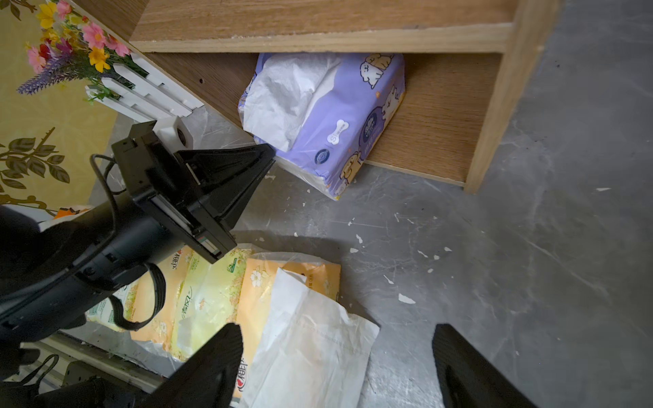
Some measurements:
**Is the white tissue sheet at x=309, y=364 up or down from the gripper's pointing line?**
Down.

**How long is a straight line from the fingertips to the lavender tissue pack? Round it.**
Approx. 18 centimeters.

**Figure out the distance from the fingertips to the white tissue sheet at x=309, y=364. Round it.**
Approx. 14 centimeters.

